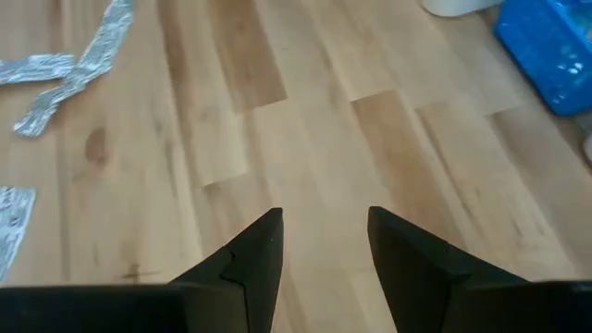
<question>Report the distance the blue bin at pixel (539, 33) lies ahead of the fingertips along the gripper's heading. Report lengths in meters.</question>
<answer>0.124 m</answer>
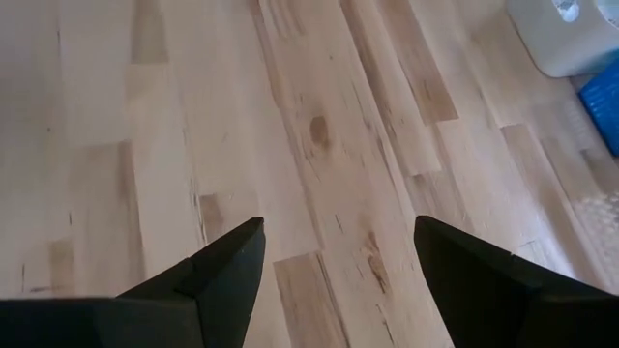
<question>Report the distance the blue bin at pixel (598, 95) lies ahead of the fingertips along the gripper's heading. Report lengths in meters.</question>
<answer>0.267 m</answer>
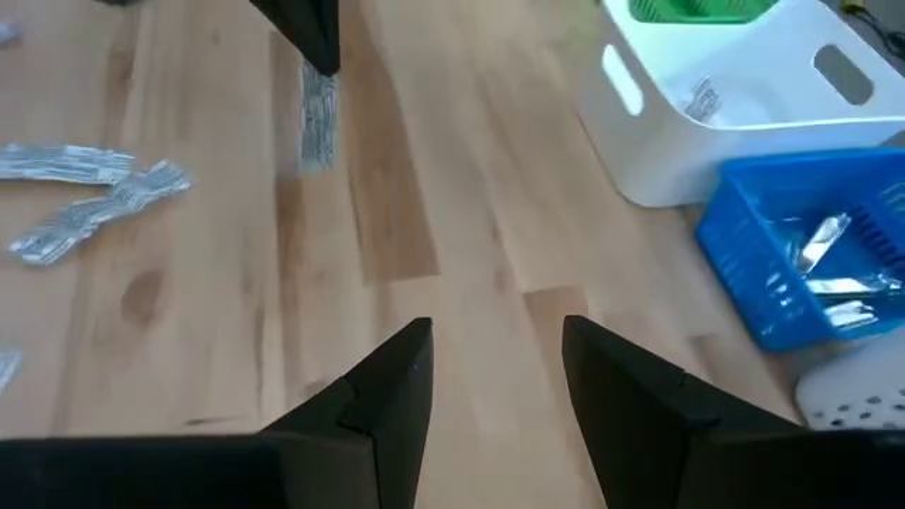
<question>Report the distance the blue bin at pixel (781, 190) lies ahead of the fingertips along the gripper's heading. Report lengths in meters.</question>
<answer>0.201 m</answer>
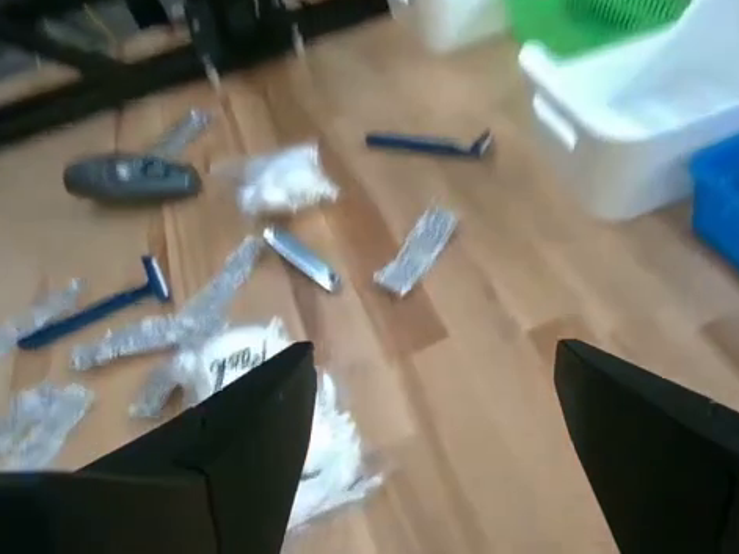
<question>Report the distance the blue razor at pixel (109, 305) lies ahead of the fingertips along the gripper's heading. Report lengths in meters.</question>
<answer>0.261 m</answer>
